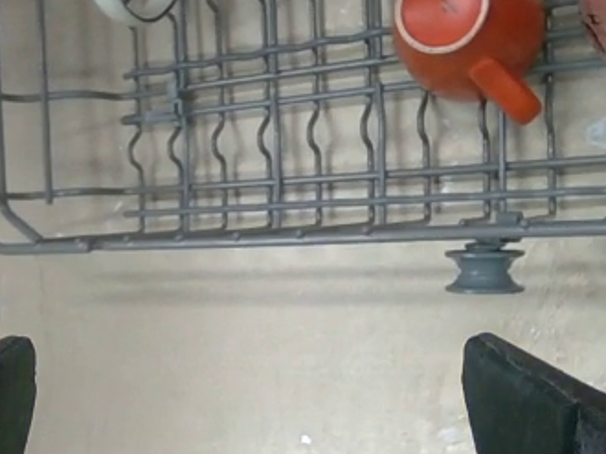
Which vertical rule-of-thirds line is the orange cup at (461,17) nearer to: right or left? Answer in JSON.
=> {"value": "right"}
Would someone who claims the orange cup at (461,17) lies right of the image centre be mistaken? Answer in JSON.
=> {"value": "no"}
